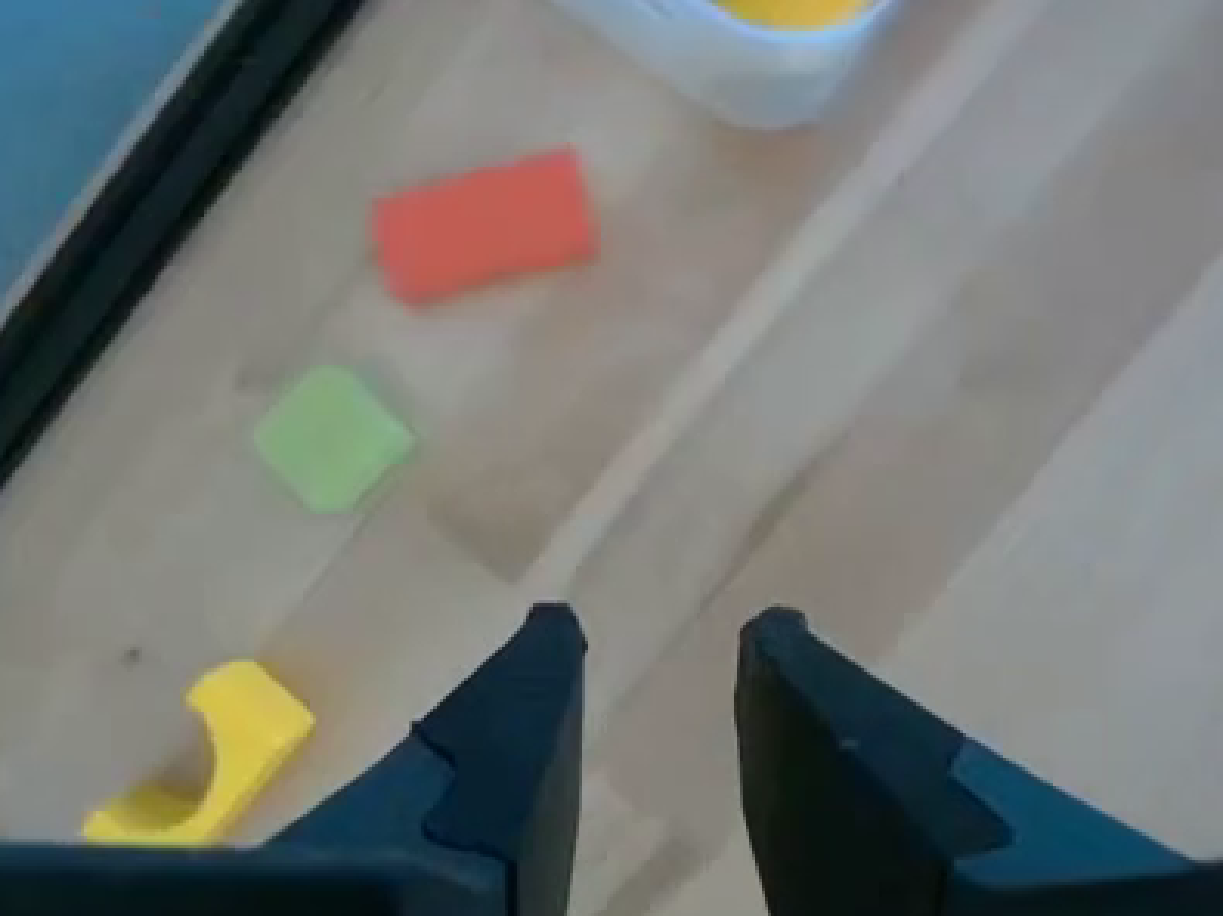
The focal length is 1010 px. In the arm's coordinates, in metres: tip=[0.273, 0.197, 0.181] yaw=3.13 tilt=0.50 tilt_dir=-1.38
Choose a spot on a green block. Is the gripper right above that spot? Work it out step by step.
Green block: pixel (332, 440)
Spot straight below the gripper: (671, 641)
Offset right in the picture ≈ -0.101 m
Offset up in the picture ≈ 0.060 m
Picture right, in the arm's axes = (cos(yaw), sin(yaw)) = (cos(3.13), sin(3.13)) = (-1.000, 0.012)
Picture up, in the arm's axes = (-sin(yaw), cos(yaw)) = (-0.012, -1.000)
Move = offset right × picture right + offset up × picture up = -0.101 × (-1.000, 0.012) + 0.060 × (-0.012, -1.000) = (0.100, -0.061) m
Goal = tip + move = (0.273, 0.197) + (0.100, -0.061) = (0.373, 0.136) m
Distance to move = √(0.100² + (-0.061)²) = 0.117 m
Lined up (within 0.02 m)? 0.117 ≥ 0.02, so no
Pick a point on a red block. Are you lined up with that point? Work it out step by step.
Red block: pixel (484, 227)
Spot straight below the gripper: (671, 641)
Offset right in the picture ≈ -0.051 m
Offset up in the picture ≈ 0.118 m
Picture right, in the arm's axes = (cos(yaw), sin(yaw)) = (cos(3.13), sin(3.13)) = (-1.000, 0.012)
Picture up, in the arm's axes = (-sin(yaw), cos(yaw)) = (-0.012, -1.000)
Move = offset right × picture right + offset up × picture up = -0.051 × (-1.000, 0.012) + 0.118 × (-0.012, -1.000) = (0.050, -0.119) m
Goal = tip + move = (0.273, 0.197) + (0.050, -0.119) = (0.323, 0.078) m
Distance to move = √(0.050² + (-0.119)²) = 0.129 m
Lined up (within 0.02 m)? 0.129 ≥ 0.02, so no
